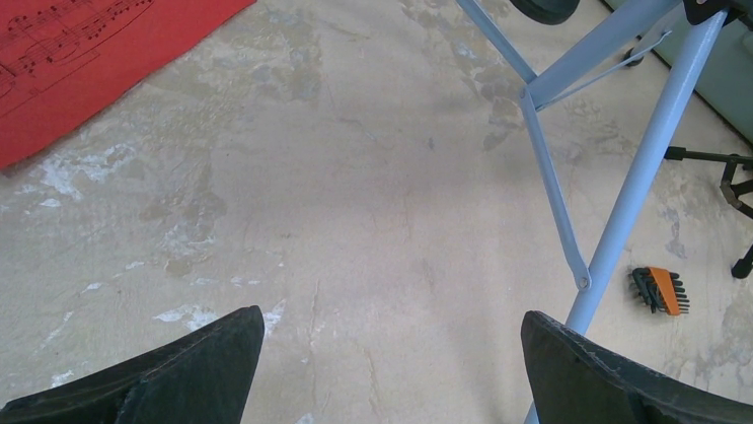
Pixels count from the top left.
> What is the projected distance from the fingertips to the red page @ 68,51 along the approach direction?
about 18.5 centimeters
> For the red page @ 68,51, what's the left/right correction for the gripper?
left 20.4 centimeters
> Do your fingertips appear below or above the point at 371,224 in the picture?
below
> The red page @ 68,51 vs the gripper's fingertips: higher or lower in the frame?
higher
